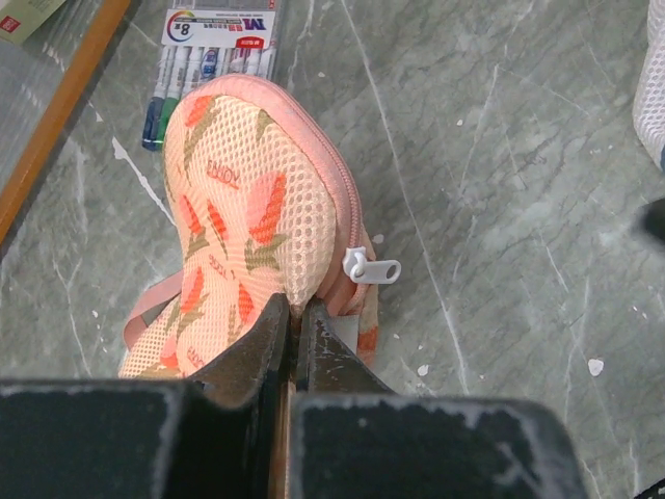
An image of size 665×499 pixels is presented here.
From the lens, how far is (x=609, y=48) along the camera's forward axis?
29.7 cm

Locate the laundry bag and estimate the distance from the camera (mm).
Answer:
[245, 208], 155 mm

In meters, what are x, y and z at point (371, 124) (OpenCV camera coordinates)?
(0.028, -0.090, 0.325)

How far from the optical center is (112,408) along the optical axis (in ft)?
0.107

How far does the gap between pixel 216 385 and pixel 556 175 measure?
287mm

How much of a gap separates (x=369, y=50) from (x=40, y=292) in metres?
0.335

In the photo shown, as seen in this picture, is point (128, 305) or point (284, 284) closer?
point (284, 284)

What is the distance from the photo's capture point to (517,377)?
0.292m

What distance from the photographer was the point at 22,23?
1.183 feet

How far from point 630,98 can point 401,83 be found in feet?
0.483

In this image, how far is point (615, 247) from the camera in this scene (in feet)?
0.941

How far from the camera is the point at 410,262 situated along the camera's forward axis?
0.312 m

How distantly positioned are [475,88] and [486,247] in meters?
0.111

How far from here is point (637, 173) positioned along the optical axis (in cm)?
28.7

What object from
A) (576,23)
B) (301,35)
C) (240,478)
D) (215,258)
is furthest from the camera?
(301,35)

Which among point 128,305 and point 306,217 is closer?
point 306,217

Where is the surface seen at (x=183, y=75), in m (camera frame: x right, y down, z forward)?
(-0.117, -0.136, 0.347)

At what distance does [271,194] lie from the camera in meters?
0.144
